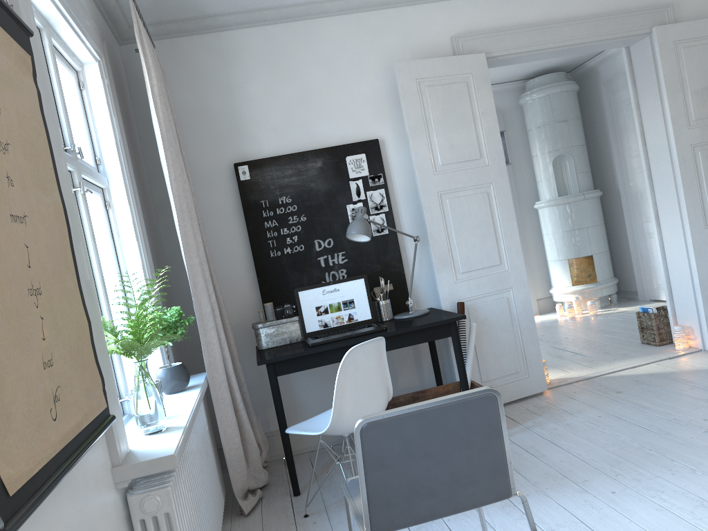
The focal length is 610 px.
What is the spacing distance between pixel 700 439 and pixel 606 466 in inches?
20.2

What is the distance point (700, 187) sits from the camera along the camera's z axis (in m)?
4.38

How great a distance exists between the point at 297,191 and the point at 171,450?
2344 mm

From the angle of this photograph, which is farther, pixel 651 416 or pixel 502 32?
pixel 502 32

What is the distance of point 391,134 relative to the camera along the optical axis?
4.08 m

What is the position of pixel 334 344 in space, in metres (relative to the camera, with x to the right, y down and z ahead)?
(-0.10, 0.36, 3.25)

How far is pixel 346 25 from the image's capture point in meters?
4.02

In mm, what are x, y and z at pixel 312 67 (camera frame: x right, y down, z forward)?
(-272, -1362, 3988)

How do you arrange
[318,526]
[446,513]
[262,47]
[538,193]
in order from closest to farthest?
[446,513] < [318,526] < [262,47] < [538,193]

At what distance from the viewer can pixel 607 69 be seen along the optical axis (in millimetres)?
6874

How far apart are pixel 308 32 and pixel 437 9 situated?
35.1 inches

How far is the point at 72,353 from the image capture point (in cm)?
153

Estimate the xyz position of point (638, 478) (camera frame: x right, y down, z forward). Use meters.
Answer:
(1.25, 0.89, 2.70)

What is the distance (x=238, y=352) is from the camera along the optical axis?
3936 mm

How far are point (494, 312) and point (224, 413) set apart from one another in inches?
75.4

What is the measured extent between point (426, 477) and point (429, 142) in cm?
268

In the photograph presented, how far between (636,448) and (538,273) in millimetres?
4658

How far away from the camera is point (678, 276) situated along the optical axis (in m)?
4.59

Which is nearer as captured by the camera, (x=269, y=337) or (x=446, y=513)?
(x=446, y=513)

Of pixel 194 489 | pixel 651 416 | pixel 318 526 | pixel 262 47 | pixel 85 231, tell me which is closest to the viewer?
pixel 194 489

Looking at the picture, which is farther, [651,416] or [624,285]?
[624,285]

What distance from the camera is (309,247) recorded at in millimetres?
3942

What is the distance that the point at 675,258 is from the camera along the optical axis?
4.59m
